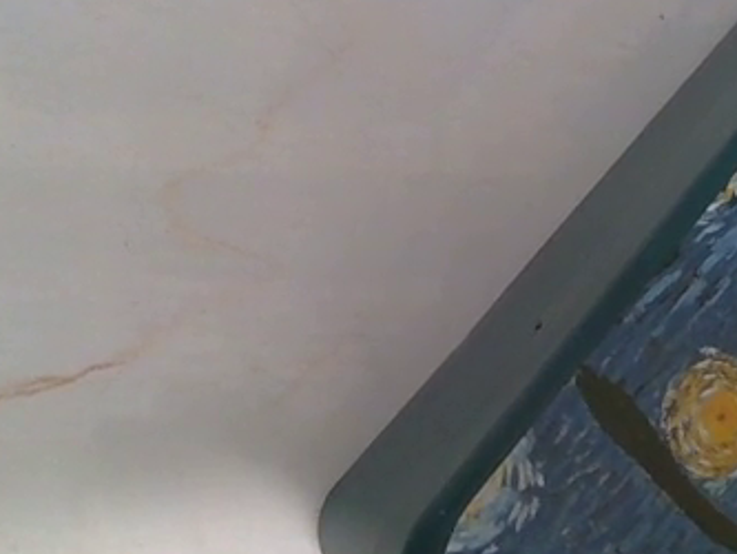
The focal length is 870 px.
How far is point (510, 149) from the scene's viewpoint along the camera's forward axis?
166mm

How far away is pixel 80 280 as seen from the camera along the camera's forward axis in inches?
5.81

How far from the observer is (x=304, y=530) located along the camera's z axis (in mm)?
146

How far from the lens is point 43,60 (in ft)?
0.50

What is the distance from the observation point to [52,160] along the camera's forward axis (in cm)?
15.1

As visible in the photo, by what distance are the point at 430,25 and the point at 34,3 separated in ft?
0.22

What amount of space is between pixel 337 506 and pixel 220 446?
0.02 metres

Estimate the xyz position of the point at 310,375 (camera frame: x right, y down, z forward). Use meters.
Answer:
(-0.010, 0.017, 0.151)

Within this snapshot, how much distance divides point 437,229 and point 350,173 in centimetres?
1.8

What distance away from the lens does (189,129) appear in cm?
15.6

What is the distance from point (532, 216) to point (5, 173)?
0.09m

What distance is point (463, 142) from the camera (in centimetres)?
16.5

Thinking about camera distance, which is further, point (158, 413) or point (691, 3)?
point (691, 3)

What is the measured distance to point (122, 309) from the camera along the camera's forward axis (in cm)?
14.8

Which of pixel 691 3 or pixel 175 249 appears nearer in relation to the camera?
pixel 175 249

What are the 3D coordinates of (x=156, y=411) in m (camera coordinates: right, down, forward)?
(-0.034, 0.022, 0.146)

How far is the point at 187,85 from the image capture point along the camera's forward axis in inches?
6.18

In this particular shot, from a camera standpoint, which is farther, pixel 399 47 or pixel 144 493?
pixel 399 47

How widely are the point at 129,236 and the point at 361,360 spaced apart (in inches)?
1.72

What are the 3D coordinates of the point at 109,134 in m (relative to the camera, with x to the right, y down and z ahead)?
(-0.042, -0.023, 0.153)
